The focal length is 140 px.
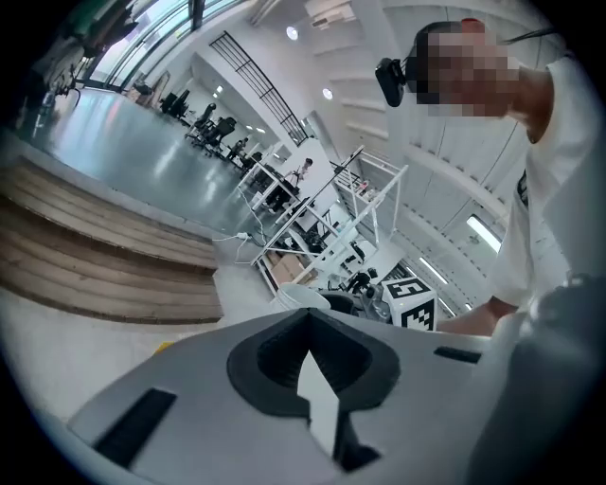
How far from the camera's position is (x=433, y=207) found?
2.391m

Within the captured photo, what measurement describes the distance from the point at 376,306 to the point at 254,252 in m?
1.628

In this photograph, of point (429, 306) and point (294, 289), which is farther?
point (294, 289)

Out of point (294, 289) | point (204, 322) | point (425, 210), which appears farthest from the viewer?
point (425, 210)

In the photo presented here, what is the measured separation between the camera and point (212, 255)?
1.047m

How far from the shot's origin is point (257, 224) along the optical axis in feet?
7.149

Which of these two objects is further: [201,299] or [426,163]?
[426,163]

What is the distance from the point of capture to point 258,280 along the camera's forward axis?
1623 millimetres

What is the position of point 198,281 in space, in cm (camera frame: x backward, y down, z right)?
(-86.0, 30.7, -75.8)

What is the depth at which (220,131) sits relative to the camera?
8.800 ft

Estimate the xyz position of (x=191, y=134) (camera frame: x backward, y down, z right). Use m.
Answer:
(-2.824, -2.908, -3.151)

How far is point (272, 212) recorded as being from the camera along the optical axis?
3.842 meters

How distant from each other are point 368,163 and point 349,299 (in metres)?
1.705

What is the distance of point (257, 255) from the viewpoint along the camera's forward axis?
1706mm

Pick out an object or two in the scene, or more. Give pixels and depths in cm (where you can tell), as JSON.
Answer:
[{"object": "cups", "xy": [301, 296], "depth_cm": 21.1}, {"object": "wooden platform", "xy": [85, 255]}]

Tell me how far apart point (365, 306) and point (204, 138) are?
14.510 feet

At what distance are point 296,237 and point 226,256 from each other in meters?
0.810

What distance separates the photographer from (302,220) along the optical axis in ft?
17.630
